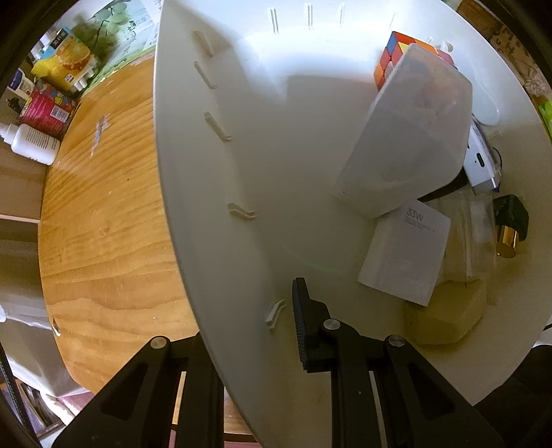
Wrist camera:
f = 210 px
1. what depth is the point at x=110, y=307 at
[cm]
Depth: 14.6 centimeters.
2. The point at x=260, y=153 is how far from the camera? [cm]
Approximately 14.0 centimeters.
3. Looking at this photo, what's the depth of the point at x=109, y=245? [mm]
Close to 150 millimeters.
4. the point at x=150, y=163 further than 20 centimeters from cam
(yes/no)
No.
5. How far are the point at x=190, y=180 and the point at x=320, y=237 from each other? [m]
Roughly 0.089 meters.
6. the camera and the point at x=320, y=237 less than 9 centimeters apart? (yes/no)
No.
